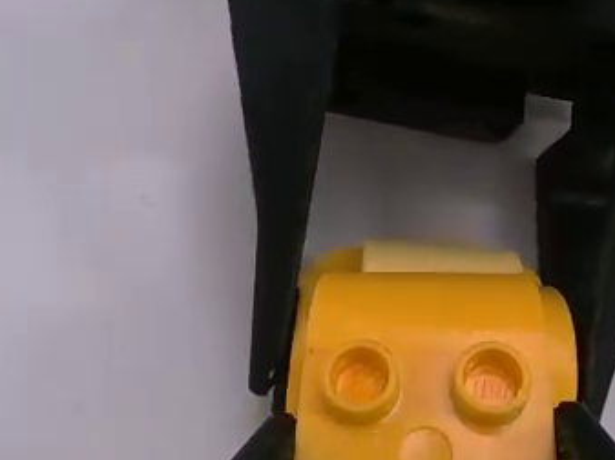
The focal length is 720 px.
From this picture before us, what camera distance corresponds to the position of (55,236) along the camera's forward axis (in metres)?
0.182

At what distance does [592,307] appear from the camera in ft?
0.450

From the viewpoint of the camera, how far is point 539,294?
98mm

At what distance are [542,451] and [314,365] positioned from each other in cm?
3.1

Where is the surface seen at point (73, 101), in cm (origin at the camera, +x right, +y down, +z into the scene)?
(-6.2, -3.5, 20.3)

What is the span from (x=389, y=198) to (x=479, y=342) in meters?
0.096

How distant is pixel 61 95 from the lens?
204 millimetres

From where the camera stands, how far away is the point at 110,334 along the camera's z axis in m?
0.169

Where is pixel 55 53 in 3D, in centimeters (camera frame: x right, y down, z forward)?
(-7.0, -5.0, 21.2)

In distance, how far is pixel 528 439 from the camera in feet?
0.281

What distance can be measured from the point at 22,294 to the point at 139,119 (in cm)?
5.5

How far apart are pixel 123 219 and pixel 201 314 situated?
0.108 ft

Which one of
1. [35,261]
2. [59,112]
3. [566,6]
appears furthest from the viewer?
[59,112]

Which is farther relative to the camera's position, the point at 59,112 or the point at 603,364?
the point at 59,112

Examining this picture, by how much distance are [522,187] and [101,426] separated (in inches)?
4.61

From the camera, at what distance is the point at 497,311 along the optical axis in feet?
0.313

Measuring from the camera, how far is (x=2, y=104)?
202mm

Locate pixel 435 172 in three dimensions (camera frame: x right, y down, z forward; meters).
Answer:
(0.035, -0.016, 0.190)

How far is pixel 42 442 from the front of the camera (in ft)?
0.517

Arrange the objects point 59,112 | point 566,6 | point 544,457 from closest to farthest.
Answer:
point 544,457 → point 566,6 → point 59,112

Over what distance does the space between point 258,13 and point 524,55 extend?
0.184 feet

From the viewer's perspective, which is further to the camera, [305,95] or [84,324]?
[84,324]

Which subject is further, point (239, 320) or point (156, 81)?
point (156, 81)
